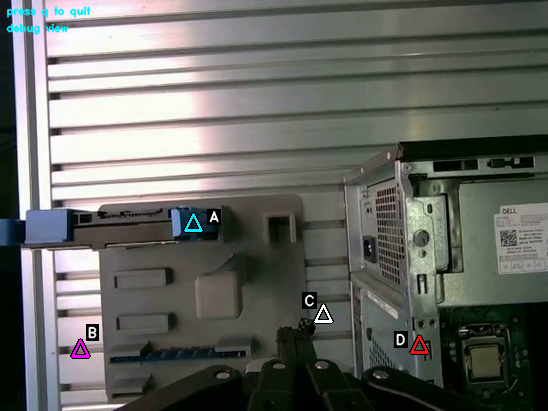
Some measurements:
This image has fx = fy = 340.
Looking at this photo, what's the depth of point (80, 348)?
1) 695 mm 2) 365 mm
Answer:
2
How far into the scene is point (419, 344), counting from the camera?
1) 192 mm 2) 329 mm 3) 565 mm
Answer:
1
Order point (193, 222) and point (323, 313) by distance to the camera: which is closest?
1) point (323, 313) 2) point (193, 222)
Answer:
2
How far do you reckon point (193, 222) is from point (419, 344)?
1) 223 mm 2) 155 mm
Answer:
2
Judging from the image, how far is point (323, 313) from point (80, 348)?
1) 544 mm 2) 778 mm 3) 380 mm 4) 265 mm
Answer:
4
